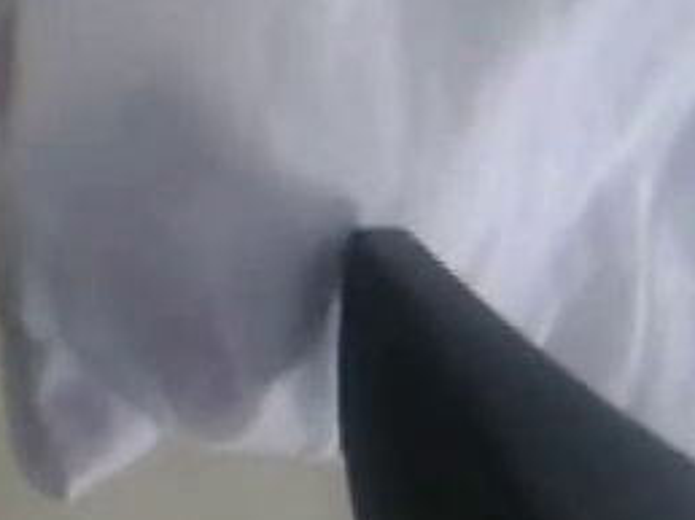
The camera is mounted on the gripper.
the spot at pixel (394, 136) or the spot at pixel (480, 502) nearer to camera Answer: The spot at pixel (480, 502), it seems.
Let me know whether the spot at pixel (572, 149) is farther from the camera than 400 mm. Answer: no
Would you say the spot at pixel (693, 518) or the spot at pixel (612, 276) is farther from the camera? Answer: The spot at pixel (612, 276), by depth.
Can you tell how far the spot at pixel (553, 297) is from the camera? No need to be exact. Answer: Maybe 181 mm.
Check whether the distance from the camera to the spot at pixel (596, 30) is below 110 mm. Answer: no
